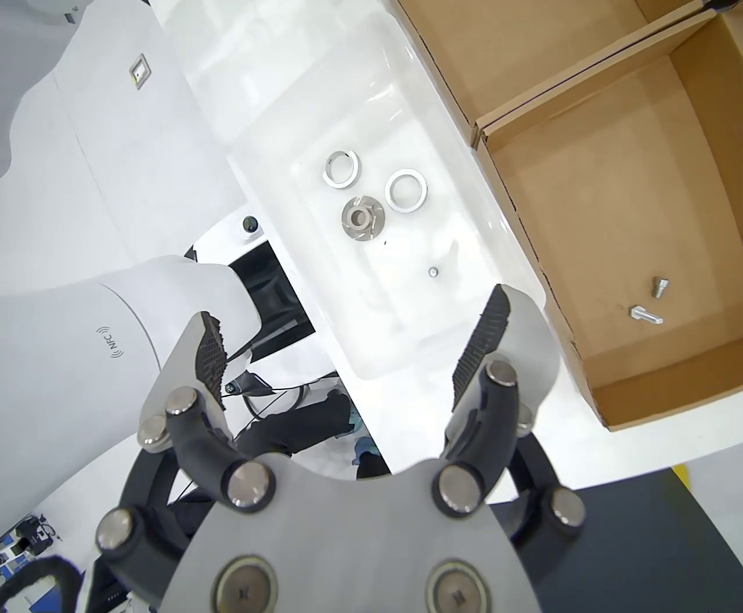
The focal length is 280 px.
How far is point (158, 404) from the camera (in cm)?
8.2
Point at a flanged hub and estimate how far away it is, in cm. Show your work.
Pixel: (363, 216)
Edge pixels: (363, 195), (363, 241)
Span in the image = 241 - 195 = 46 px
Physical span ≈ 5.6 cm
Depth = focal length * physical span / span in the image = 280 * 5.6 / 46 = 34.1 cm
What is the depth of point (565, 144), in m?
0.270
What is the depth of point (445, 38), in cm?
28.1
